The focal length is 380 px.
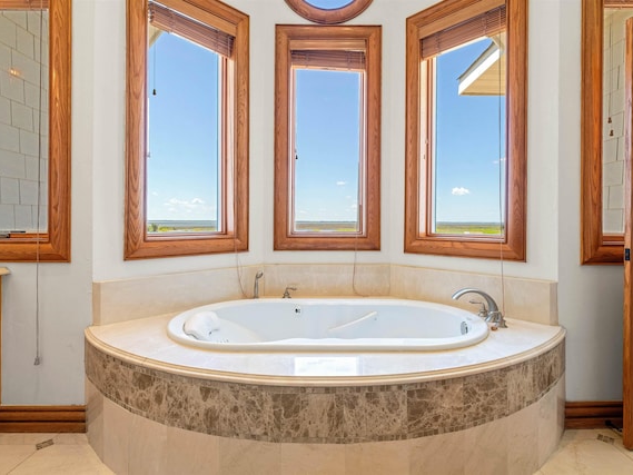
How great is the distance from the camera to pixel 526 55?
1.96 meters

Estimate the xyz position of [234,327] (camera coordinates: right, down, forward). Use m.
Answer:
(-0.45, 0.50, 2.12)

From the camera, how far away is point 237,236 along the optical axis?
8.04 feet

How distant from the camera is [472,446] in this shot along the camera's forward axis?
1.30 meters

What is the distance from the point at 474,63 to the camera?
235 cm

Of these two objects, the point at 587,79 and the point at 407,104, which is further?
the point at 407,104

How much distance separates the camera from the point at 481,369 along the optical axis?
1.31 meters

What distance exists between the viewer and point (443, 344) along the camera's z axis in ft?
4.77

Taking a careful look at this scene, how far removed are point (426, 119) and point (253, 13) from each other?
1323 mm

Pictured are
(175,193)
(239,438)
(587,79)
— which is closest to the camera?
(239,438)

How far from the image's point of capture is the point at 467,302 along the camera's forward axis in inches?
83.7

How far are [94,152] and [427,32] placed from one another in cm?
205

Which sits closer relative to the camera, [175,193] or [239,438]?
[239,438]

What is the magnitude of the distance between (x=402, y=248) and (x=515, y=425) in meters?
1.30

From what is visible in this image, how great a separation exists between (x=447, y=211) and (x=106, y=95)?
2.05m

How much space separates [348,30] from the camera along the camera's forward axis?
2.53 m

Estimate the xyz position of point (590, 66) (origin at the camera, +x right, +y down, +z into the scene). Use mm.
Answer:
(1356, -848, 1843)

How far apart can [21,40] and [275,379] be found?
2.11m

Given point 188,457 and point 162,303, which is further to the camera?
point 162,303

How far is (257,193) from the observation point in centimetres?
252

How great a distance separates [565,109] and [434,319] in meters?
1.26

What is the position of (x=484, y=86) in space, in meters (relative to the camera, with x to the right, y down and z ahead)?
(1.03, -0.93, 2.30)

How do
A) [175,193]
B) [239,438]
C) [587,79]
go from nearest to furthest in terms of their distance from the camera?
[239,438] < [587,79] < [175,193]
